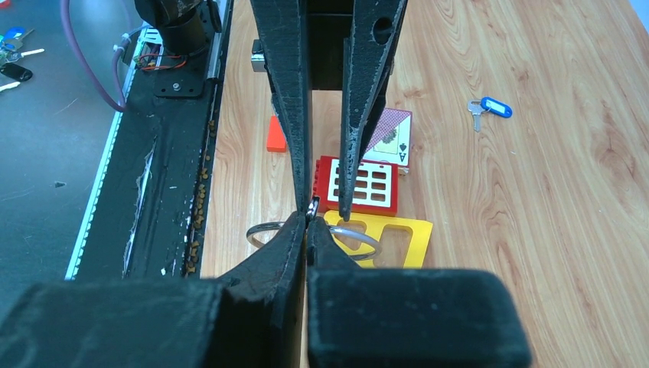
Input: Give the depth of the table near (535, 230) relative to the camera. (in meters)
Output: 0.406 meters
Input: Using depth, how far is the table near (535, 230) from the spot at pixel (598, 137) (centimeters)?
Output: 19.0 centimeters
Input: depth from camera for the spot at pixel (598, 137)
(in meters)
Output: 0.466 meters
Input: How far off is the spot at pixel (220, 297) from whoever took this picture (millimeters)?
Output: 39 millimeters
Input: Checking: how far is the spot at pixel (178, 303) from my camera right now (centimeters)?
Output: 3.2 centimeters
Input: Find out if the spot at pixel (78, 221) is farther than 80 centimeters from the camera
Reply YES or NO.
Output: NO
